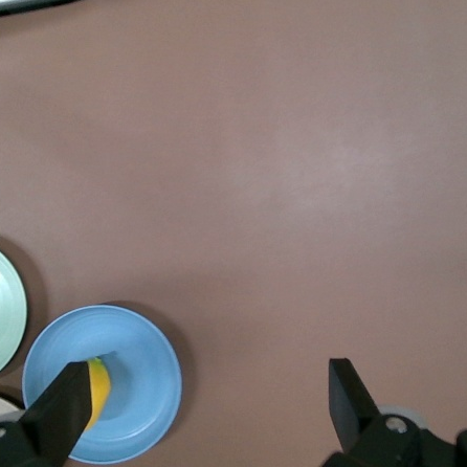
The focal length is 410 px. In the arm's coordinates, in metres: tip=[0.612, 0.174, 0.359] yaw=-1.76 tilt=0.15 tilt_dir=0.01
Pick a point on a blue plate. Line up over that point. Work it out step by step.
Blue plate: at (138, 414)
Where the gripper would land: (235, 270)
Gap right in the image ~ -0.126 m
Gap up in the image ~ -0.183 m
Image right, in the arm's axes = (cos(yaw), sin(yaw)) = (cos(-1.76), sin(-1.76)) = (-0.188, -0.982)
Image up, in the arm's axes = (-sin(yaw), cos(yaw)) = (0.982, -0.188)
Move = gap right * image right + gap up * image up = -0.126 * (-0.188, -0.982) + (-0.183) * (0.982, -0.188) = (-0.156, 0.158) m
Target = tip + move = (0.612, 0.174) + (-0.156, 0.158) = (0.456, 0.332) m
Length of the move = sqrt((-0.156)**2 + 0.158**2) = 0.222 m
Lined up to begin with (within 0.02 m)? 0.222 >= 0.02, so no
